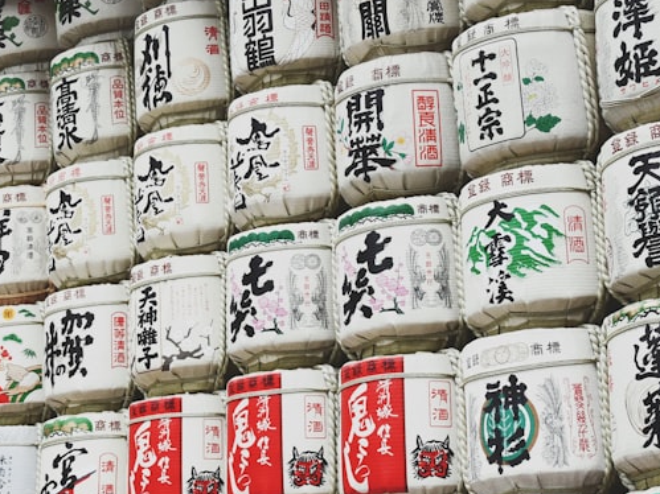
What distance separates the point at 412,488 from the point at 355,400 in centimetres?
33

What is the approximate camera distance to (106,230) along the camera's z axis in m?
5.96

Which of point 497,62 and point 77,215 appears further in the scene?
point 77,215

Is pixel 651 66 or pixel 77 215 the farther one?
pixel 77 215

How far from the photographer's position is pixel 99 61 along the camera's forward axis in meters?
6.12

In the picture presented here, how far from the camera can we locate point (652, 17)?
4.40 metres

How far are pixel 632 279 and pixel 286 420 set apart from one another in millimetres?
1336

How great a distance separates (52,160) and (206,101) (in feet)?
3.10

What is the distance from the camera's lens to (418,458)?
15.6 ft

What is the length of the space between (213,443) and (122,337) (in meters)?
0.62

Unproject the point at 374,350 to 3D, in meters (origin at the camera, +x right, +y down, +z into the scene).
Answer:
(0.14, 0.33, 5.02)

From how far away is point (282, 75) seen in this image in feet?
18.0

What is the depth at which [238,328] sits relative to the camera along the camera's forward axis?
209 inches

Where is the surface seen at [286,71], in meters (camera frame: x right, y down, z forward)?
(-0.15, -0.61, 5.47)

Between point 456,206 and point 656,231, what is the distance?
81 cm

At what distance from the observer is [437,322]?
16.0 feet

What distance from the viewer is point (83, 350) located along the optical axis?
5.86m

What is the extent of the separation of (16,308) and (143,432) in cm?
98

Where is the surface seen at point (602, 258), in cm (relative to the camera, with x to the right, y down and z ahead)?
(79, 3, 456)

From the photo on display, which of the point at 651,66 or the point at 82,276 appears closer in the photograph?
the point at 651,66

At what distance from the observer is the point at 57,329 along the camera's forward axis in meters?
5.95
